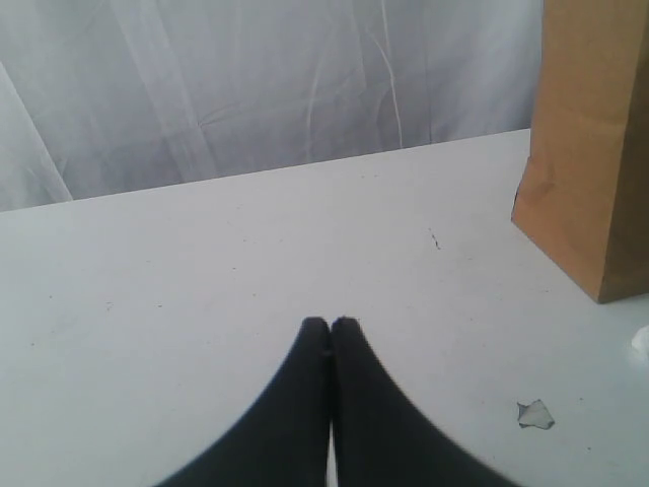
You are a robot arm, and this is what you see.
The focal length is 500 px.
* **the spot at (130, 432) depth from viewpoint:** 12.8 inches
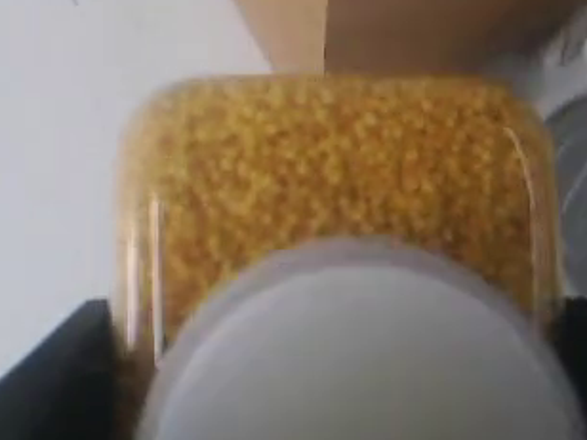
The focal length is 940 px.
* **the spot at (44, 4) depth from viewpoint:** 18.4 inches
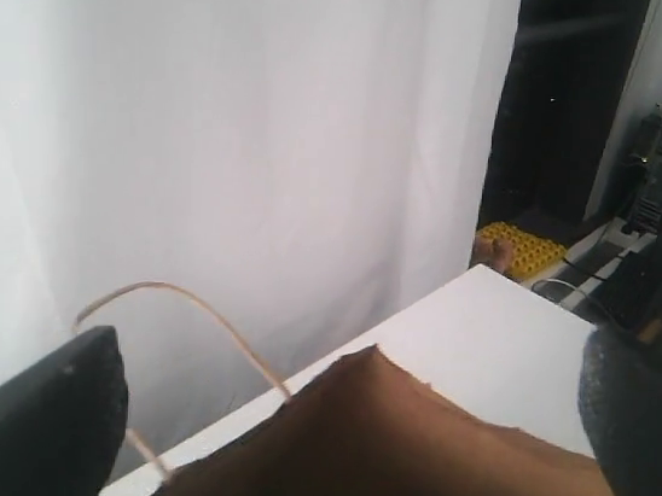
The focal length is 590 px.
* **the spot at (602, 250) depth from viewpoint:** 78.4 inches
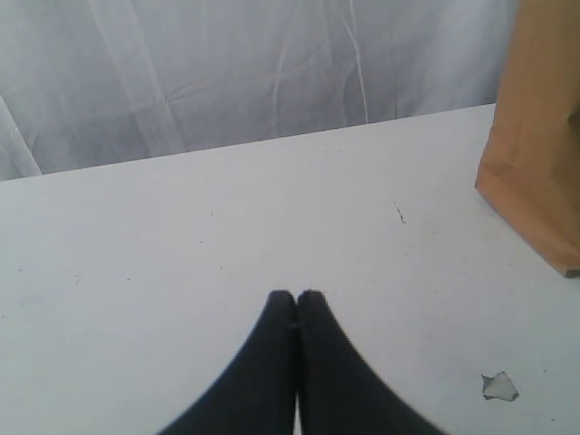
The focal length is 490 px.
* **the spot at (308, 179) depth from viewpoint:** 22.6 inches
